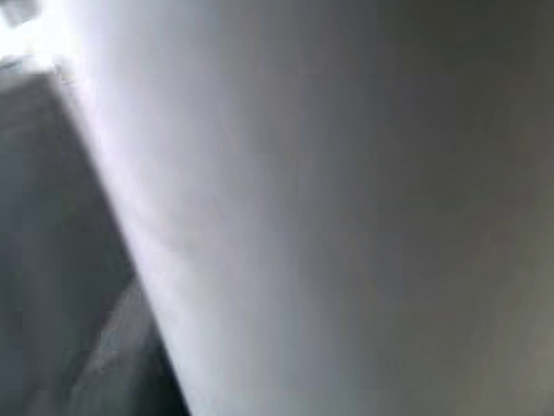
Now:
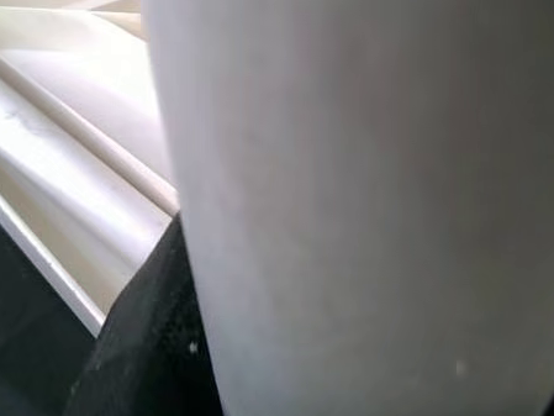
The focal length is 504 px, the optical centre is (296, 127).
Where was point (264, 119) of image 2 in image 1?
[152, 95]
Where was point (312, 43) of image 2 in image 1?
[177, 17]
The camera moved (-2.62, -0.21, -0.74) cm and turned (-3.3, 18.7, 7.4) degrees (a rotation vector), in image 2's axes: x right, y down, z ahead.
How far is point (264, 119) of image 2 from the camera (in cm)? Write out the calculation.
Match in image 1: (152, 95)
Lens distortion: small
Corrected for the turn = (152, 95) rotated by (3.3, -18.7, -7.4) degrees = (-59, 92)
Parallax in x = -59 − 264 = -323 px
Pixels from centre = -59 − 296 = -355 px
Depth = (focal length × move right − pixels from centre × move ahead) / parallax = (504 × (-2.62) − (-355) × (-0.74)) / (-323) = (-1320.48 − 262.7) / (-323) = -1583.18 / (-323) = 4.9 cm
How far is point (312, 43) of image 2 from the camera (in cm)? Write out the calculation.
Match in image 1: (177, 17)
Lens distortion: small
Corrected for the turn = (177, 17) rotated by (3.3, -18.7, -7.4) degrees = (-41, -3)
Parallax in x = -41 − 312 = -353 px
Pixels from centre = -41 − 296 = -337 px
Depth = (focal length × move right − pixels from centre × move ahead) / parallax = (504 × (-2.62) − (-337) × (-0.74)) / (-353) = (-1320.48 − 249.38) / (-353) = -1569.86 / (-353) = 4.4 cm
